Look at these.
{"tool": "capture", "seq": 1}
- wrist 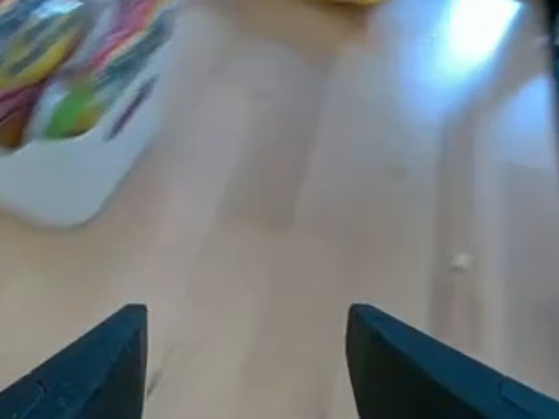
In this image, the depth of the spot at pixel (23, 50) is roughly 29.5 centimetres.
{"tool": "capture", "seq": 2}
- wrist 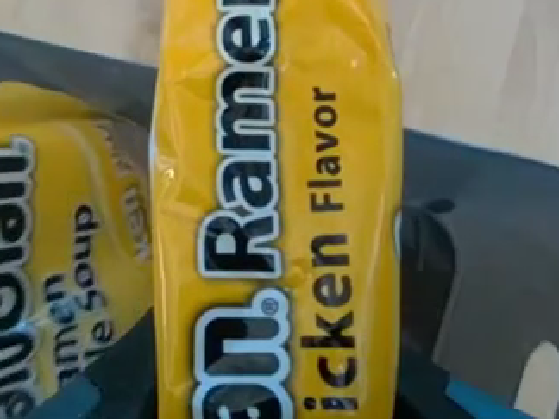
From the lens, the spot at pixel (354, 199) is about 6.9 centimetres away.
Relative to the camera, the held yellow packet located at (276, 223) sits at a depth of 6.7 centimetres.
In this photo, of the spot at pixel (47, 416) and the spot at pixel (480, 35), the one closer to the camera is the spot at pixel (47, 416).
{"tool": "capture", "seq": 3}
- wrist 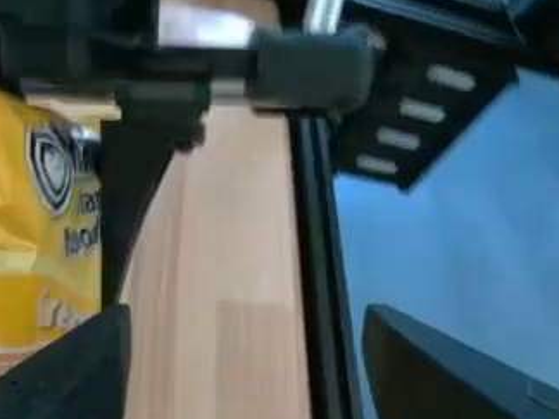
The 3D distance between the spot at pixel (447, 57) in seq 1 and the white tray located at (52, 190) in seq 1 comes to 38.9 centimetres.
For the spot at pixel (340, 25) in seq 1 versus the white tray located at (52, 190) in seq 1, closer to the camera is the white tray located at (52, 190) in seq 1.
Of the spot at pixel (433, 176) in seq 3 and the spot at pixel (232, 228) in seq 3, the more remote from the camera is the spot at pixel (433, 176) in seq 3.
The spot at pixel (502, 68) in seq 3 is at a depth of 55.9 centimetres.
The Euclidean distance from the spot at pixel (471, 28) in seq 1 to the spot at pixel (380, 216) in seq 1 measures 28.7 centimetres.
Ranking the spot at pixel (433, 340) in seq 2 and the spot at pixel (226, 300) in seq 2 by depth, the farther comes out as the spot at pixel (433, 340) in seq 2.
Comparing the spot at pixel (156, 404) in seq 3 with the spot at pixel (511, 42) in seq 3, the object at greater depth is the spot at pixel (511, 42) in seq 3.
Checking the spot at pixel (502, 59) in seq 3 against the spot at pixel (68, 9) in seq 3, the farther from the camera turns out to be the spot at pixel (502, 59) in seq 3.
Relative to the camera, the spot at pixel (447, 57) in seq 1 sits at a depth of 54.1 centimetres.
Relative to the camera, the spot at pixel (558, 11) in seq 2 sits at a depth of 22.3 centimetres.
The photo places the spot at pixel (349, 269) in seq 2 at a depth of 6.7 centimetres.
